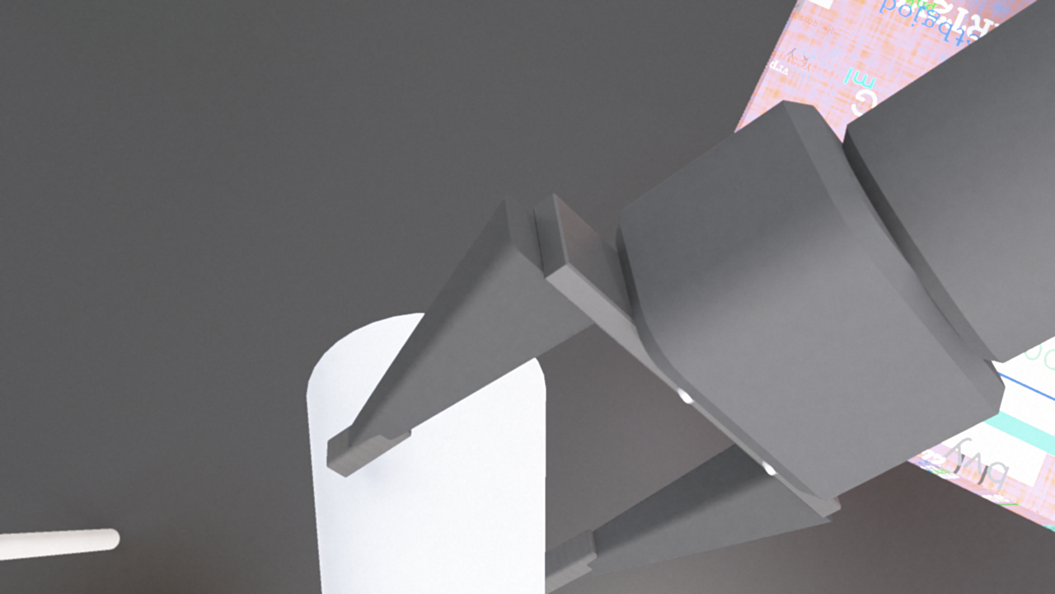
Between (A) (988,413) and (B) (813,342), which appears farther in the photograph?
(A) (988,413)

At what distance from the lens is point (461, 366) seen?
0.22 metres

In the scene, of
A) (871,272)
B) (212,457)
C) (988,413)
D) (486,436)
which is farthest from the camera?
(212,457)

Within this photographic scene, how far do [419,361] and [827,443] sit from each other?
0.09 meters

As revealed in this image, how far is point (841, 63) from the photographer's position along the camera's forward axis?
2.017 ft

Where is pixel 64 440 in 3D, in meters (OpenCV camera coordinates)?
(-0.666, 0.206, 1.514)

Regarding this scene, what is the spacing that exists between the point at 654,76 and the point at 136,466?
0.96 meters

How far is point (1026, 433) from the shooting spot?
1.874 feet

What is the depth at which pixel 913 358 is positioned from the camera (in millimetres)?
205

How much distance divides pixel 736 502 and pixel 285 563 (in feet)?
4.31

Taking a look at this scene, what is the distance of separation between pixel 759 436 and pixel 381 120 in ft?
4.73

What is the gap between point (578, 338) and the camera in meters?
1.53

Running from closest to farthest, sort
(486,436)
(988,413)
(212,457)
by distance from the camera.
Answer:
1. (988,413)
2. (486,436)
3. (212,457)

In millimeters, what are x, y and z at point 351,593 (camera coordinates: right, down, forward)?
(-39, 66, 235)

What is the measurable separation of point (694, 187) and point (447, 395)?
68 mm

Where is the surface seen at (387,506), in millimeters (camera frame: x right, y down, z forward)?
(-32, 49, 244)

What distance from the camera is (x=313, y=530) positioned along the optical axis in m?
1.48

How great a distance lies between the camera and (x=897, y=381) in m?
0.21

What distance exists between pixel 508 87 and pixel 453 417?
1.39 m

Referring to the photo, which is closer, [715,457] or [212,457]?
[715,457]

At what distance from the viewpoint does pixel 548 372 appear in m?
1.52

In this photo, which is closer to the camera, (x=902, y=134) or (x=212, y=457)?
(x=902, y=134)

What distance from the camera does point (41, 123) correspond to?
1609 mm
